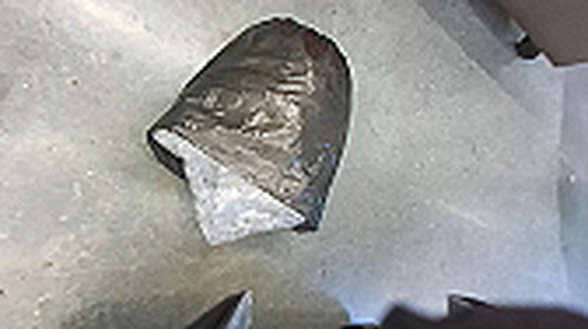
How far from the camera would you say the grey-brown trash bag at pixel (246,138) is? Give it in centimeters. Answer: ~46.9 centimeters.
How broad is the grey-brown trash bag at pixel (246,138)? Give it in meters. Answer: ~0.322 meters.
